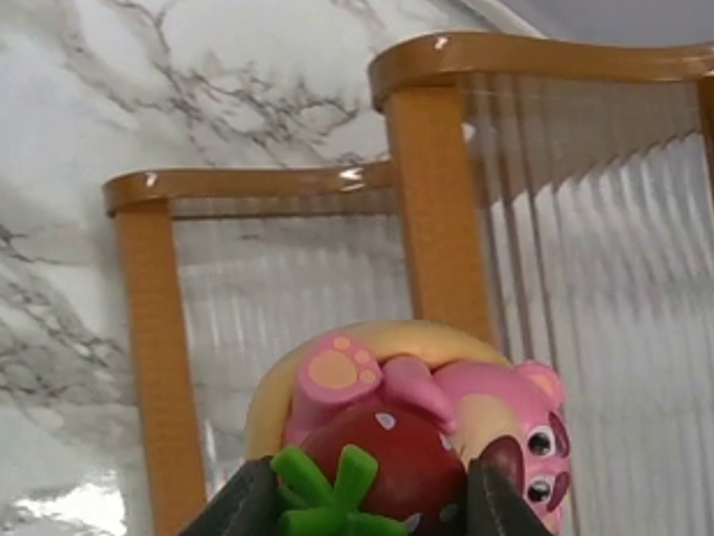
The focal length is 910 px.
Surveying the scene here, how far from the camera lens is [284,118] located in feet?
1.356

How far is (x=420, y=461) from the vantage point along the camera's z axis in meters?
0.143

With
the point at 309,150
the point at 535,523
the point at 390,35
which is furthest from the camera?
the point at 390,35

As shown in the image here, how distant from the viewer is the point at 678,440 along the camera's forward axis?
1.631 feet

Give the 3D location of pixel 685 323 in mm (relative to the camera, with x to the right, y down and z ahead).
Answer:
(190, 32, 512)

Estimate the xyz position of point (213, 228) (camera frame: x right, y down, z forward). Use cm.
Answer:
(-6.0, -1.6, 38.6)

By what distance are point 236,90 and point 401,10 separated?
4.07 inches

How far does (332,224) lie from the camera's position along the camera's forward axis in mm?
412

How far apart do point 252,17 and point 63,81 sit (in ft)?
0.299

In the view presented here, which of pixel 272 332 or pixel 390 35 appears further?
pixel 390 35

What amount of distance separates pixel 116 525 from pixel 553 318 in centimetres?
24.0

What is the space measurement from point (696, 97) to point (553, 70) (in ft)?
0.209

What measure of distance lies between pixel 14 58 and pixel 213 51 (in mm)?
81

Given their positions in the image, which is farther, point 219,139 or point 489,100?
point 219,139

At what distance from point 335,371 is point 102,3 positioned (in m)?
0.267

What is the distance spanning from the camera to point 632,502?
1.555ft

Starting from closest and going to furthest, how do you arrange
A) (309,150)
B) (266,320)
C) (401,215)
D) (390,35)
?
(401,215), (266,320), (309,150), (390,35)

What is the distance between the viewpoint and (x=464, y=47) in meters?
0.244

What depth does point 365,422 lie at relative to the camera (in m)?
0.150

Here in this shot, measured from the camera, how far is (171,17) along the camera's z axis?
39.7 cm

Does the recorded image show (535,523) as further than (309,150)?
No

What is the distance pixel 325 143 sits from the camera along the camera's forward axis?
16.61 inches

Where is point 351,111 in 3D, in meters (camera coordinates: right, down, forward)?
(-0.002, -0.072, 0.431)
